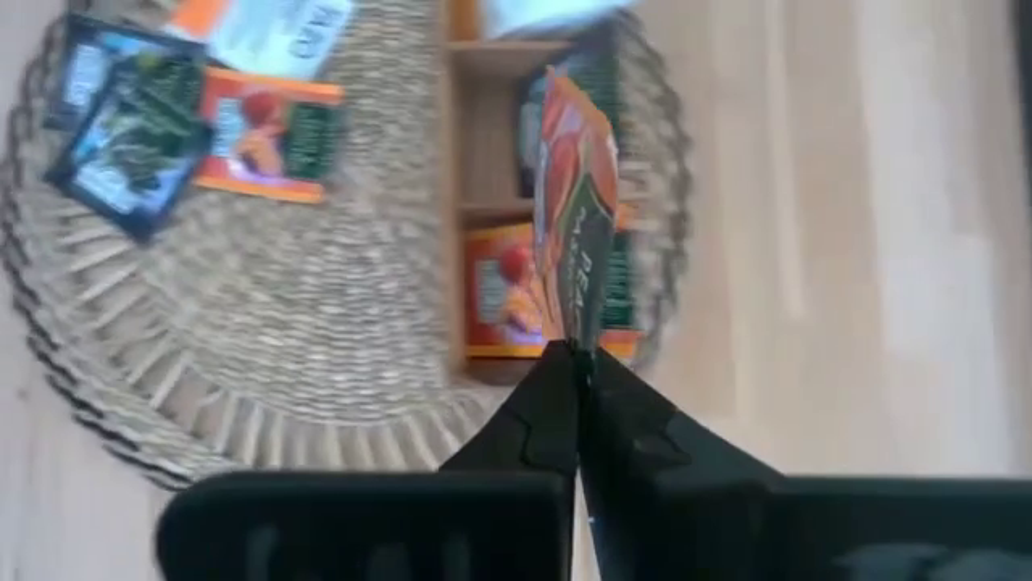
A grasp on the dark sachet seen at (123, 168) requires a jaw opening of about six centimetres.
The depth at the dark sachet seen at (123, 168) is twenty-eight centimetres.
